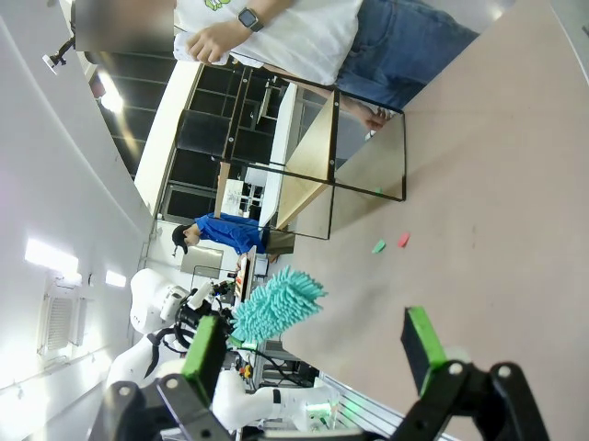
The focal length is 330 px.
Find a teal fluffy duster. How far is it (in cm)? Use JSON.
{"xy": [281, 303], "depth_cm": 62.2}
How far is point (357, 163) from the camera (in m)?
0.860
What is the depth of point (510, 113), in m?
0.356
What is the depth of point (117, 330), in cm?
424.9
